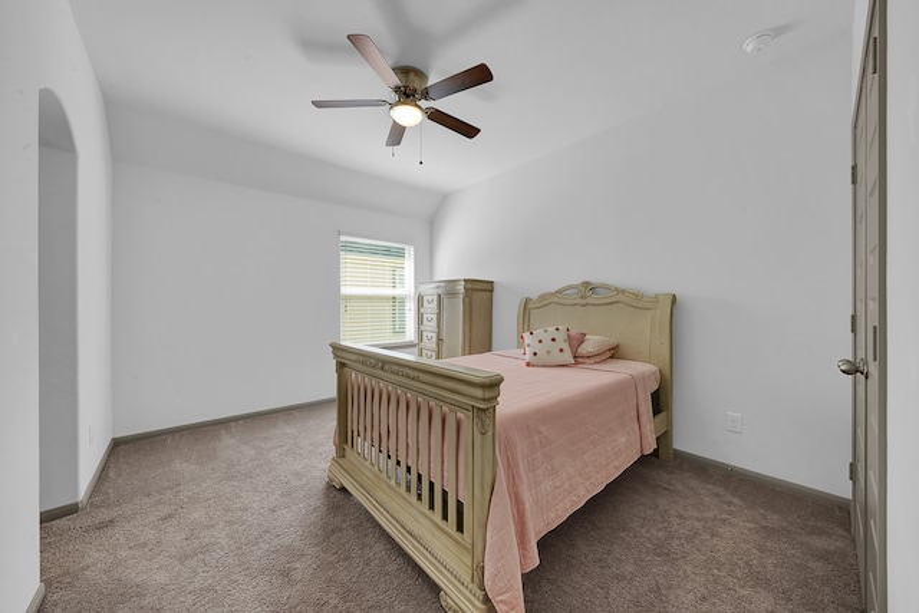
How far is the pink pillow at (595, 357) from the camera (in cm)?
279.1
